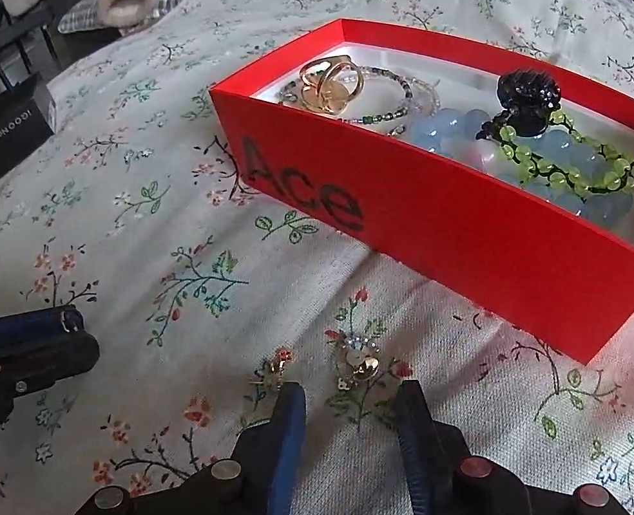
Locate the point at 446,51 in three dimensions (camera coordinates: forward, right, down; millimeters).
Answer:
(167, 60, -102)

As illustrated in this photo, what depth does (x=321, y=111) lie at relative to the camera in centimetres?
16.7

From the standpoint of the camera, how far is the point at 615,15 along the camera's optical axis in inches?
10.34

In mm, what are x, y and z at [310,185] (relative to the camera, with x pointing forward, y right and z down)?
(160, -3, -29)

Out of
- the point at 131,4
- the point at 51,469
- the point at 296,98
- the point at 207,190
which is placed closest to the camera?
the point at 51,469

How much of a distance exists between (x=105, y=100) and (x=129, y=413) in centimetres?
28.5

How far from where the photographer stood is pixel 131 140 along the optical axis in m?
0.238

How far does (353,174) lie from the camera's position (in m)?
0.135

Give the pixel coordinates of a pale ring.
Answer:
[359,365]

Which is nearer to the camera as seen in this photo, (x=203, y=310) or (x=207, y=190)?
(x=203, y=310)

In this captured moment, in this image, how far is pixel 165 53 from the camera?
0.330 metres

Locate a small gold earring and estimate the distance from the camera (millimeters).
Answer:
[272,369], 135 millimeters

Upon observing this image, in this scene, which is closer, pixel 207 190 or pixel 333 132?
pixel 333 132

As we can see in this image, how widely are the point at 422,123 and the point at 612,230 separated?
7.9cm

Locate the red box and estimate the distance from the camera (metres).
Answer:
(469,226), 0.112 metres

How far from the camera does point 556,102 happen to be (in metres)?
0.113

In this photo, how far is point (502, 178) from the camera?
0.114 metres

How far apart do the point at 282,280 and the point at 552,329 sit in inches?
4.02

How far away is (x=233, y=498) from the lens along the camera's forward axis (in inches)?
2.61

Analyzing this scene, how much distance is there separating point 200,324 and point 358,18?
1.228 ft
